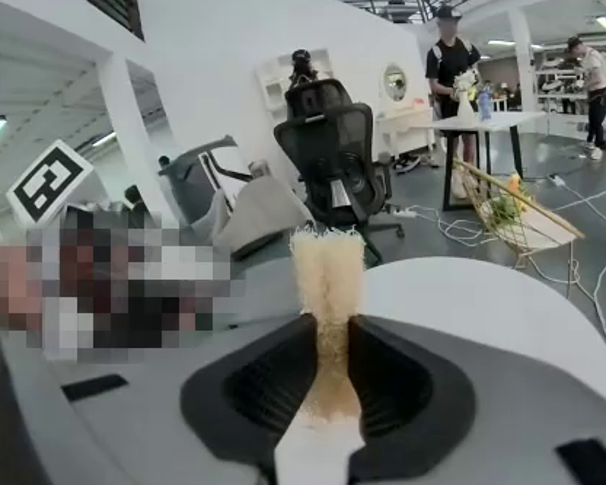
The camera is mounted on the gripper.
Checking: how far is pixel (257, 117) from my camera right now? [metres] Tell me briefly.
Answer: 2.57 m from the camera.
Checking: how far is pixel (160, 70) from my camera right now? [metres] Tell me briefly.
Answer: 2.14 m from the camera.
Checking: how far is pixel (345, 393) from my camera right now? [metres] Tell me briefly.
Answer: 0.12 m from the camera.
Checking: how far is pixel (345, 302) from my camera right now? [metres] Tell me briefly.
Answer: 0.11 m from the camera.
